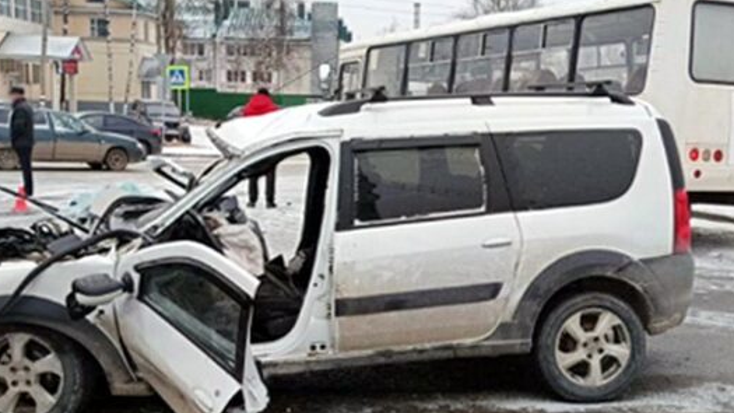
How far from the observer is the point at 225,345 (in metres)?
4.49

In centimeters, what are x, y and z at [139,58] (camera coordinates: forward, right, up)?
(5984, -1482, 962)

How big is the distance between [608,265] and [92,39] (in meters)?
57.4

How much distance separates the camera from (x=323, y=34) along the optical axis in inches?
1025

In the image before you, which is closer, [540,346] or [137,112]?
[540,346]

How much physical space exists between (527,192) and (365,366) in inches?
54.7

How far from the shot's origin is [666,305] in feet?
18.7

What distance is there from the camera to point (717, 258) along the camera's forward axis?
11.7 metres

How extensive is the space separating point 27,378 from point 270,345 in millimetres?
1299

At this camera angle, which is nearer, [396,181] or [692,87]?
[396,181]

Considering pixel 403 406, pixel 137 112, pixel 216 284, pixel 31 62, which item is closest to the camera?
pixel 216 284

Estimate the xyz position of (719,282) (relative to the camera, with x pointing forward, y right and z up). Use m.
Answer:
(10.03, 3.80, -0.82)

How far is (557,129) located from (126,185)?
3.17 m

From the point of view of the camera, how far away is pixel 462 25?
15530 millimetres

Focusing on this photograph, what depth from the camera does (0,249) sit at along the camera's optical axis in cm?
527

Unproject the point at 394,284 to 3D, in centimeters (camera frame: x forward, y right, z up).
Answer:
(512, 15, -44)

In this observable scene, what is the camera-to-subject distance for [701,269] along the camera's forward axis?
10749mm

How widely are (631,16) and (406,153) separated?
25.9 ft

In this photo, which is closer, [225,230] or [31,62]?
[225,230]

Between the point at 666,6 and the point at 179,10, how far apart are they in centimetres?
5605

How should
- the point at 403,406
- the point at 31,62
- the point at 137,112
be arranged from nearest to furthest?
the point at 403,406, the point at 137,112, the point at 31,62

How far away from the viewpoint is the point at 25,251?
5285 millimetres

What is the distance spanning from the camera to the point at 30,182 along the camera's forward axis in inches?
586
